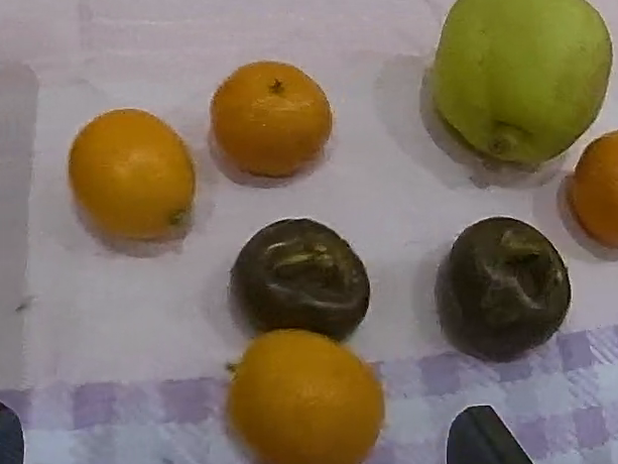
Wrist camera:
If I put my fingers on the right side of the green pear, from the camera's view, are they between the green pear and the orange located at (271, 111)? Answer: no
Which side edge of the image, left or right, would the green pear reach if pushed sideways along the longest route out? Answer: left
